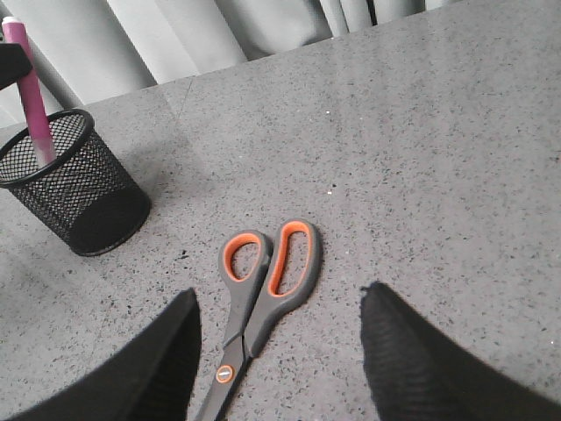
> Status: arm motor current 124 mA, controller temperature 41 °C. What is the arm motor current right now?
The arm motor current is 124 mA.
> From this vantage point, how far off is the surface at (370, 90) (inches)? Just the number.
16.6
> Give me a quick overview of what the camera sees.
A pair of scissors lies on a speckled grey surface, with a round black container at the left. A pink stick-like object is above the container, next to a dark shape at the left edge. Two blurry dark gripper tips show at the bottom.
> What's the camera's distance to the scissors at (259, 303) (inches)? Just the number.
11.0
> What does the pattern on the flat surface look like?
It is grey with lots of small dark and light speckles.
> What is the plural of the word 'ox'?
Oxen
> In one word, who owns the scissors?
Unknown
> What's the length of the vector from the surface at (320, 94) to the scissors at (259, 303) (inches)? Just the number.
9.8
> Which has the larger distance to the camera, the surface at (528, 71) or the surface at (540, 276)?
surface at (528, 71)
